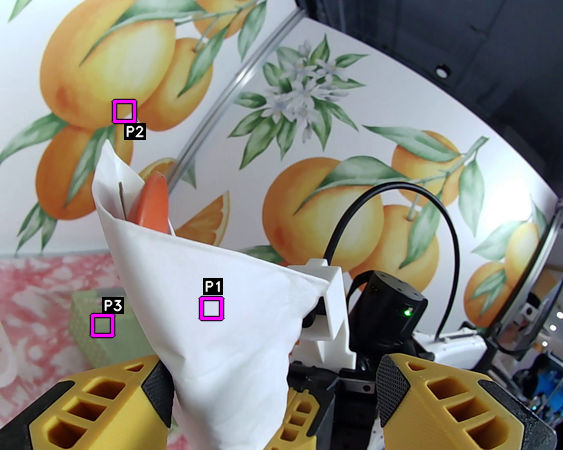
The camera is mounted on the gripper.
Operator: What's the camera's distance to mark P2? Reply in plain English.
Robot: The camera is 549 millimeters from mark P2.
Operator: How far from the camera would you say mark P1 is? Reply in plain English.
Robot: Looks like 82 millimeters.
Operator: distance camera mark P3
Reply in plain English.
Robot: 495 millimeters or so.
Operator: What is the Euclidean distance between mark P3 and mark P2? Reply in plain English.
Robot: roughly 452 millimeters
